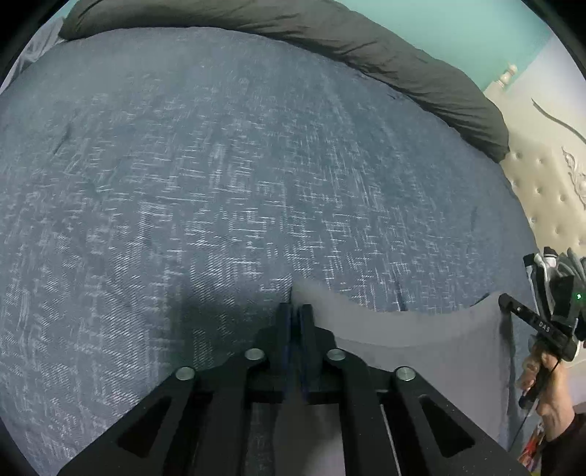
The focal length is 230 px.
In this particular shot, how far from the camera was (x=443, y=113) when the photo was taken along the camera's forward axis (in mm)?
521

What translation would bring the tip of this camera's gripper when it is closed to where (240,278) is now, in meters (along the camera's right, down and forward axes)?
(-0.032, -0.017, 0.004)

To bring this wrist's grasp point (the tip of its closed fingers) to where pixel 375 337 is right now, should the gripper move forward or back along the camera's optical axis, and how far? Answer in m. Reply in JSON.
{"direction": "forward", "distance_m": 0.022}

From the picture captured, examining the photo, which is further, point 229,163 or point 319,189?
point 319,189

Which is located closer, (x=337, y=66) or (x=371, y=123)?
(x=371, y=123)

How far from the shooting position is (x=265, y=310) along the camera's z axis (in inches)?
5.22

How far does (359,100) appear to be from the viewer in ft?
1.110

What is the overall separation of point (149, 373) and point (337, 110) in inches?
14.04

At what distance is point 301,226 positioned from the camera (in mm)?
167

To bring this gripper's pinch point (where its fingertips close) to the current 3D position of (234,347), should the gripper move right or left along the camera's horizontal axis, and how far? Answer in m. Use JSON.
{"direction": "left", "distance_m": 0.033}

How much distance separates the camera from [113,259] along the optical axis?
0.105 meters

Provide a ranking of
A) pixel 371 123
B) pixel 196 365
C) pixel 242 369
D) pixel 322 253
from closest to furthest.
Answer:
pixel 242 369 < pixel 196 365 < pixel 322 253 < pixel 371 123

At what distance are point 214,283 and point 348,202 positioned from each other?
13.7 centimetres

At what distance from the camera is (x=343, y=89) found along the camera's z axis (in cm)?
33.5

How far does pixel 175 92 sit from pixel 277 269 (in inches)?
8.82

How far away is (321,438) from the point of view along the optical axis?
0.348 ft

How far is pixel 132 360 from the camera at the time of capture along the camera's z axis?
0.089 metres

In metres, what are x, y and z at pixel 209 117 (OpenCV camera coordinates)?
(-0.080, -0.126, 0.179)

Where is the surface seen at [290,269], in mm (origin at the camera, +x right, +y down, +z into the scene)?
(-1, 13, 150)

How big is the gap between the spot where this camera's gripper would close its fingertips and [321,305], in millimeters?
26

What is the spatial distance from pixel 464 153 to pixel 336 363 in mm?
764

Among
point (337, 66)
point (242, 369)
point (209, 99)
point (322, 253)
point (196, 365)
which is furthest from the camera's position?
point (337, 66)

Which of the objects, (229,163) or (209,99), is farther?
(209,99)

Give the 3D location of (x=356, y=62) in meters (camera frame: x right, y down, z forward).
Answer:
(0.167, -0.490, 0.423)

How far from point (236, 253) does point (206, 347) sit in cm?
6.1

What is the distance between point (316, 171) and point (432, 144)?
400 mm

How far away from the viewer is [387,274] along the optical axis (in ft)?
0.598
